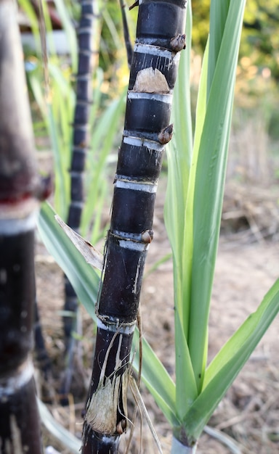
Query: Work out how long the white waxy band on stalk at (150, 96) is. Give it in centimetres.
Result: around 3.3 cm
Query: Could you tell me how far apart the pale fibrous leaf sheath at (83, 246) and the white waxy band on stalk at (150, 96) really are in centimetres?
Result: around 14.4 cm
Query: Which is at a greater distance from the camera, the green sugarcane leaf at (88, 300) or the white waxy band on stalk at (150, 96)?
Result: the green sugarcane leaf
